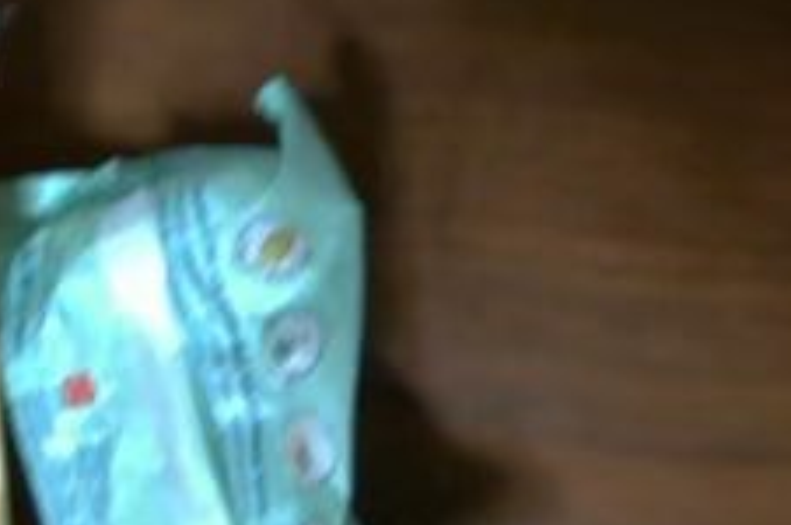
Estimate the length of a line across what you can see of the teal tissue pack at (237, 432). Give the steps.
Actual span ≈ 6.1 cm
Opposite edges: (41, 507), (355, 388)
Span in pixels = √((355 - 41)² + (507 - 388)²) = 336 px
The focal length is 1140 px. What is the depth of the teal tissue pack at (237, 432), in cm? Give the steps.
Depth = focal length × actual span / span in pixels = 1140 × 6.1 / 336 = 20.7 cm
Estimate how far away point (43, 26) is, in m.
0.232
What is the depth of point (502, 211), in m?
0.226
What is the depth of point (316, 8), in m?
0.229
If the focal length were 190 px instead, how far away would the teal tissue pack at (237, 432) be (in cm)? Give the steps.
Depth = focal length × actual span / span in pixels = 190 × 6.1 / 336 = 3.4 cm
